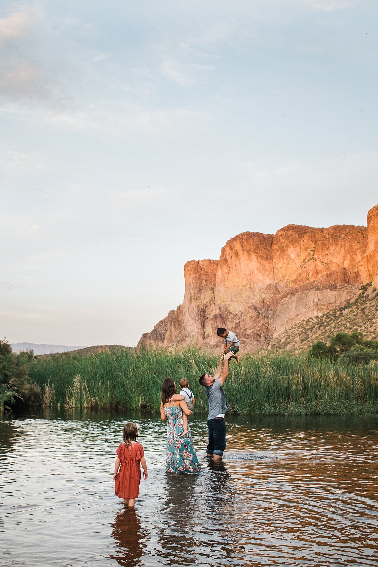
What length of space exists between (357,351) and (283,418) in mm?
19214

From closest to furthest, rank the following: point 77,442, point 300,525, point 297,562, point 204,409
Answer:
point 297,562, point 300,525, point 77,442, point 204,409

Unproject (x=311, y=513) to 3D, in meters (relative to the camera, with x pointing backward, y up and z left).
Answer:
(-6.14, -2.72, -1.45)

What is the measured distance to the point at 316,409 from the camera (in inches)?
728

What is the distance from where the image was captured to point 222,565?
461 cm

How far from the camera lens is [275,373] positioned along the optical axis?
771 inches

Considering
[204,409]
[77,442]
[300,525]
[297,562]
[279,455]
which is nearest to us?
[297,562]

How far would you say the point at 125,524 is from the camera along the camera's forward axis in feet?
19.1

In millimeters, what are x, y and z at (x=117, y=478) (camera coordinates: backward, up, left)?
(-6297, -2371, 862)

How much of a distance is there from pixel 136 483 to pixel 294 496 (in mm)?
2174

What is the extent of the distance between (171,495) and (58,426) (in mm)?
9322

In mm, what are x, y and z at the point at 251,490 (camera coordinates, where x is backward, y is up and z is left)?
(-7242, -2899, -869)

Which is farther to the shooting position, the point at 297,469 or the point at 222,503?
the point at 297,469

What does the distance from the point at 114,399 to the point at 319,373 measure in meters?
8.13

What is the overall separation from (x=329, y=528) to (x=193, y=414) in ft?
43.1

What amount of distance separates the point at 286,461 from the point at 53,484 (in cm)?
412

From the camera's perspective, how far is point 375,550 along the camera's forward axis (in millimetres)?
4902

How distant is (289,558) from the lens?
475cm

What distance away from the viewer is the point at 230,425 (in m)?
15.4

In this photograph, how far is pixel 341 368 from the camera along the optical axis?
67.2 feet

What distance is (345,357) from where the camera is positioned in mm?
29453

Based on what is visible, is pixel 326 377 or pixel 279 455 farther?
pixel 326 377

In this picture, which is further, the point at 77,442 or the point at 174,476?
the point at 77,442
